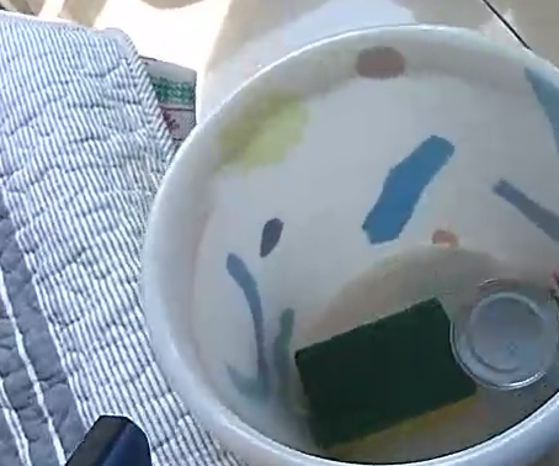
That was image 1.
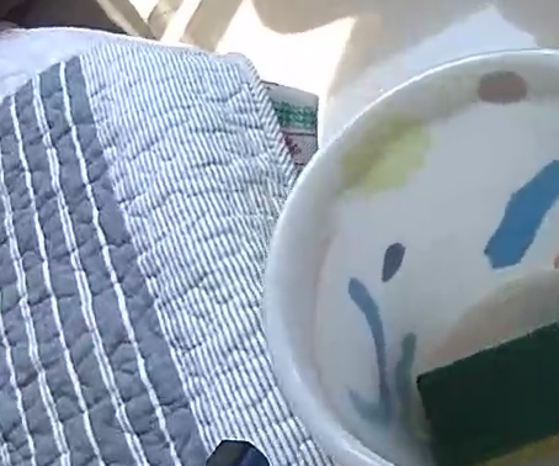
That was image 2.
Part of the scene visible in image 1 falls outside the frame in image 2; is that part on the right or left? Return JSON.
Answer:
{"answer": "right"}
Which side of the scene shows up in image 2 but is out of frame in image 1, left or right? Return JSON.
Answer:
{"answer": "left"}
